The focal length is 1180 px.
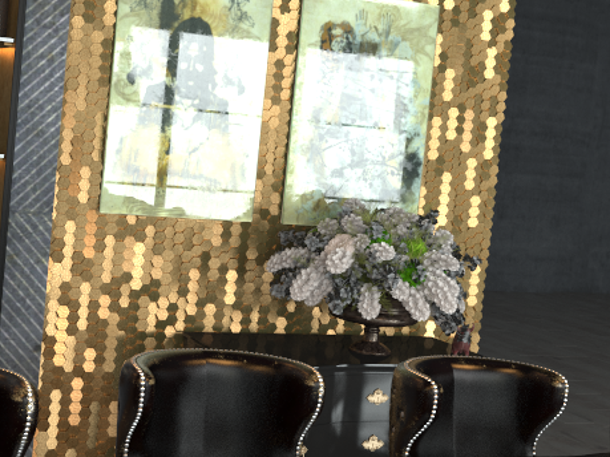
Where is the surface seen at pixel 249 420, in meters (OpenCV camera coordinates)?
(-0.14, 0.47, 2.88)

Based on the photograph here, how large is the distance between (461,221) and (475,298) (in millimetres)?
396

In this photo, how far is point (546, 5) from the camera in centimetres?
1401

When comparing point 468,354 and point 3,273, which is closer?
point 3,273

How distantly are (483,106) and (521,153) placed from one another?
8461 millimetres

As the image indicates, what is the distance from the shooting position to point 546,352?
10137 millimetres

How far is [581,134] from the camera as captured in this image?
14.7m

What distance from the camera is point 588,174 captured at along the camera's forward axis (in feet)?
48.5

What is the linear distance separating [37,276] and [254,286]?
1.11 m

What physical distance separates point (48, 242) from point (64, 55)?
744mm

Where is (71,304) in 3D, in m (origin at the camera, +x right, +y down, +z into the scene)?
(-1.00, 0.33, 4.97)

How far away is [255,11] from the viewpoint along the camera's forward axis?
516 centimetres

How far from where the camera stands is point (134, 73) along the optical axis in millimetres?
4944

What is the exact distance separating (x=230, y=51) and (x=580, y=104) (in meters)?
10.2

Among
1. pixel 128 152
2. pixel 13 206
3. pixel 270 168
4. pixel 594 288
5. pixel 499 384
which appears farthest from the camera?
pixel 594 288

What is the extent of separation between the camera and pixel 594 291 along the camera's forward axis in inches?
593

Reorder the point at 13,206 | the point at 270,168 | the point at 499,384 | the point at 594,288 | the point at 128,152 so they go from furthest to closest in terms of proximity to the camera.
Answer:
the point at 594,288 → the point at 270,168 → the point at 128,152 → the point at 13,206 → the point at 499,384

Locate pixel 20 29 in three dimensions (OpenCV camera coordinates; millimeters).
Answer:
(-1084, -758, 4415)

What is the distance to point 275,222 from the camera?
5.37 metres

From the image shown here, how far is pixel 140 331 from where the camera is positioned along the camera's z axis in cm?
512

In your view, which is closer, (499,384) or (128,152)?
(499,384)

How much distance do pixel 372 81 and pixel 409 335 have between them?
124cm
